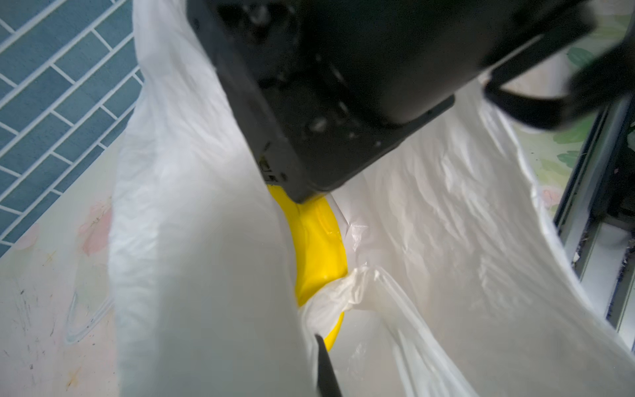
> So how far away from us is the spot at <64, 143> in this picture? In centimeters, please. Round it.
44 cm
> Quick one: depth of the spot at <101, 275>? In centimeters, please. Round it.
34 cm
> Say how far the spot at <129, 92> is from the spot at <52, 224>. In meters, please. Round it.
0.29 m
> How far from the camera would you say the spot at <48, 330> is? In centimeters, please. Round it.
32 cm
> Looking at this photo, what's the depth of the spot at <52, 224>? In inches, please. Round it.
16 in
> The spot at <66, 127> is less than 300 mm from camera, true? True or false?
false
